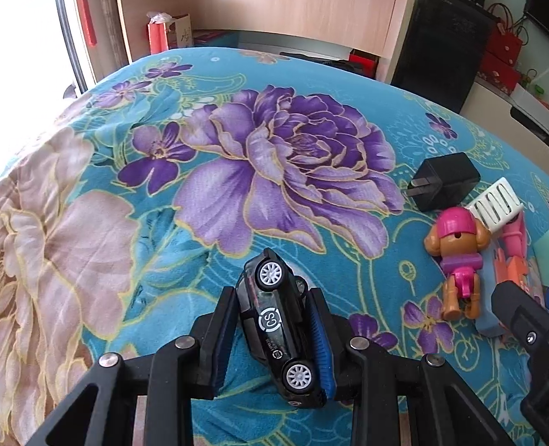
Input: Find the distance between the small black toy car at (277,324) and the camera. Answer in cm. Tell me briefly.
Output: The depth is 9.4 cm.
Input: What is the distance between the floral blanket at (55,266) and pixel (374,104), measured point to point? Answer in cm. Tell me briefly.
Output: 34.0 cm
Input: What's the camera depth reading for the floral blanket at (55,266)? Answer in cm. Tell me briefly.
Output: 12.6 cm.
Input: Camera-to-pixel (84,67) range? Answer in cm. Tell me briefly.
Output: Around 90.1 cm.
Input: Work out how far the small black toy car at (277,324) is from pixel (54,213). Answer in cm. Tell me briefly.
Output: About 18.9 cm.
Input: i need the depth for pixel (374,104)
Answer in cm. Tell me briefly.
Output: Close to 26.0 cm.
